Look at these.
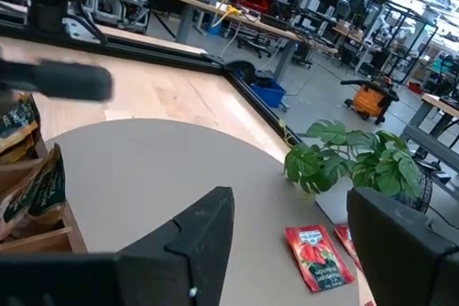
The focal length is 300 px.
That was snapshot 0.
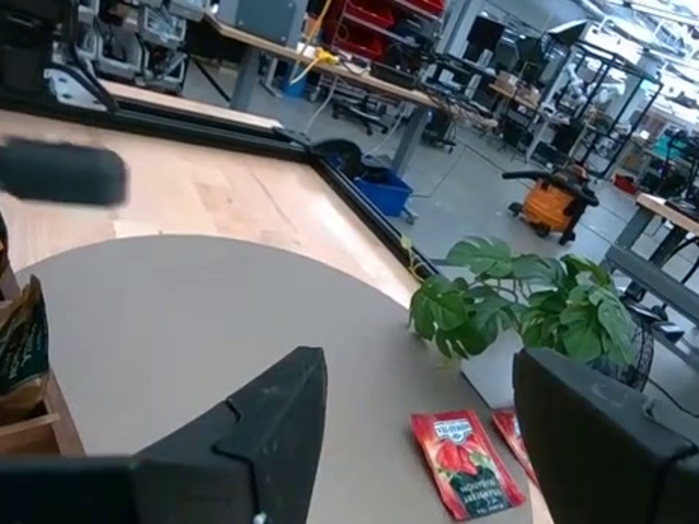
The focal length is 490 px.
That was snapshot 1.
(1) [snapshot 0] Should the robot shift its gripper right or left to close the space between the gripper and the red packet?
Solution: right
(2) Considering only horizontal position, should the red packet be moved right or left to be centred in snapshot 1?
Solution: left
